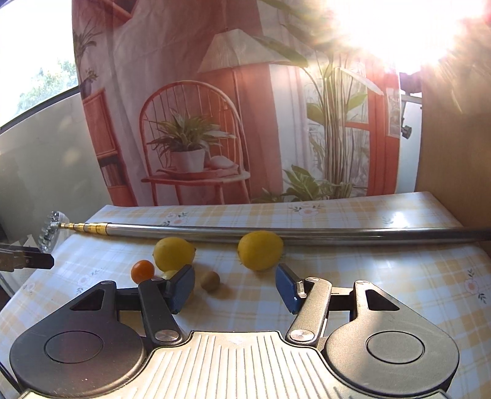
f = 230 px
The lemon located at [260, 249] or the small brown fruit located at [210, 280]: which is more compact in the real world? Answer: small brown fruit
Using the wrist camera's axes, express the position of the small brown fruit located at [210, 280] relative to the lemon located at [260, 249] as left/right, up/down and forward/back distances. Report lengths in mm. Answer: left: 64, down: 41, back: 2
